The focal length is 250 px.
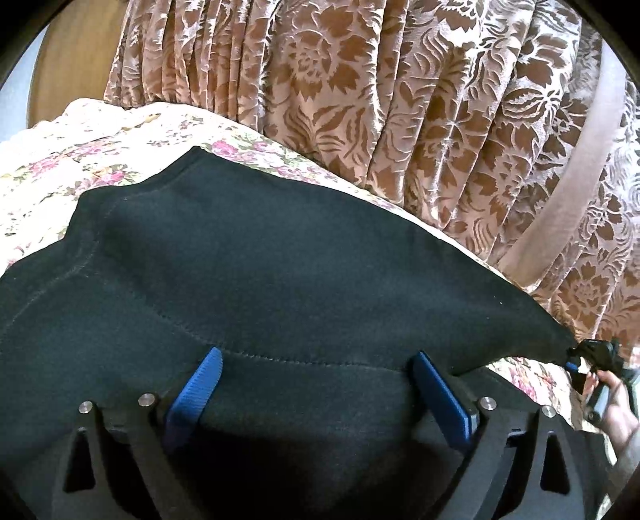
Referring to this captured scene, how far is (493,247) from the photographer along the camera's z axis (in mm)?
420

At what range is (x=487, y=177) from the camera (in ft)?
1.090

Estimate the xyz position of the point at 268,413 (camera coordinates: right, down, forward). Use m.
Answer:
(-0.021, 0.058, 0.093)

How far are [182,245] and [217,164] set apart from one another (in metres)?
0.119

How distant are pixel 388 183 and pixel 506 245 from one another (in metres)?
0.282

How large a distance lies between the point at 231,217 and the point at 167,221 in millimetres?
48

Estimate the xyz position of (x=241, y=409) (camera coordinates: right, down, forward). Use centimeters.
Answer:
(-3.3, 5.6, 9.1)

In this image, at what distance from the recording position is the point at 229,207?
175 millimetres

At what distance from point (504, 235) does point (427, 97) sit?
0.321 m

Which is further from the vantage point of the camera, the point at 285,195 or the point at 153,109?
the point at 153,109

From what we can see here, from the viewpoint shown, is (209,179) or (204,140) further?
(204,140)

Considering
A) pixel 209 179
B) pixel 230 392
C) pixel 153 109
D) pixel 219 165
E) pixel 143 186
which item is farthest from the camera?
pixel 153 109

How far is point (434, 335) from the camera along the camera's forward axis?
0.491 ft

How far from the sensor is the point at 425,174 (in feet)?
1.230

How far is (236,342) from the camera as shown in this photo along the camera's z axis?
0.380 ft

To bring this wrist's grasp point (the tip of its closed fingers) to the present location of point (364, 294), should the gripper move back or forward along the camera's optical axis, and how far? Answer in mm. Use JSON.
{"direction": "forward", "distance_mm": 28}

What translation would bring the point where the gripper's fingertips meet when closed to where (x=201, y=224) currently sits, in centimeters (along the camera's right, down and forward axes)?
(-8.1, -7.2, 2.4)

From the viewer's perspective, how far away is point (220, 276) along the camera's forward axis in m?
0.135

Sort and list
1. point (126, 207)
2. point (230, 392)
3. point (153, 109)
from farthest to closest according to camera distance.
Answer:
point (153, 109), point (126, 207), point (230, 392)

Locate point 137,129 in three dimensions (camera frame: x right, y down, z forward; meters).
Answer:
(-0.292, -0.241, 0.260)

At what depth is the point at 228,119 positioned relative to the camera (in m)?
0.370

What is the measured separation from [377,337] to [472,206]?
15.53 inches

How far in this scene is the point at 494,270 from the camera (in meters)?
0.396

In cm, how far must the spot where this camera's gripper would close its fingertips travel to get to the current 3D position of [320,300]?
2.6

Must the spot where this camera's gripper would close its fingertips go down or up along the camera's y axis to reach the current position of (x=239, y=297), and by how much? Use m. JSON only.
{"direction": "up", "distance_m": 0.024}

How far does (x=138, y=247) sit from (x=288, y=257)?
10.0 centimetres

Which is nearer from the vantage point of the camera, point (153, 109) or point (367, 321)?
point (367, 321)
